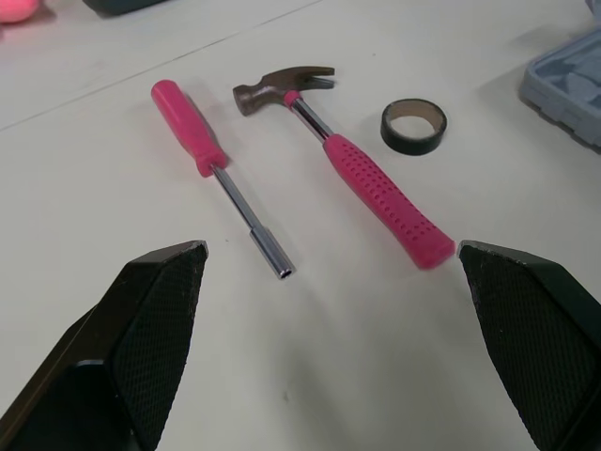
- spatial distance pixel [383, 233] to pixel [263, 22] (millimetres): 238
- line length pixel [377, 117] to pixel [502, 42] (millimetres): 130
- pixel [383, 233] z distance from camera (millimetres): 205
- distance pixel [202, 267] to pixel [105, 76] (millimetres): 279
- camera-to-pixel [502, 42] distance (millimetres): 288
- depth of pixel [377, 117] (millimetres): 255
